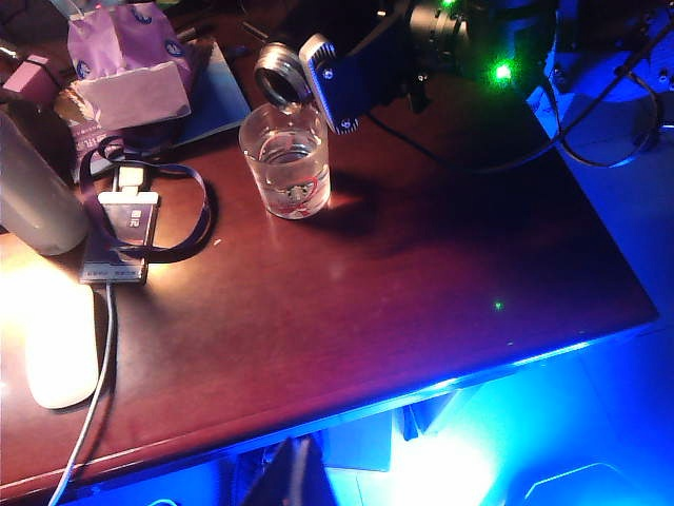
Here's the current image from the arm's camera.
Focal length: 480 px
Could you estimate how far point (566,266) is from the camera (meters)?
0.459 meters
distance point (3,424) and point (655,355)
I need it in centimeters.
146.6 centimeters
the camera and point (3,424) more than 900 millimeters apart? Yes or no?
no
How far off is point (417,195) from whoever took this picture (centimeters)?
50.3 centimeters
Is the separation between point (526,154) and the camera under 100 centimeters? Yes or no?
yes
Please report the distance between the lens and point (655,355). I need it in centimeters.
131.8 centimeters
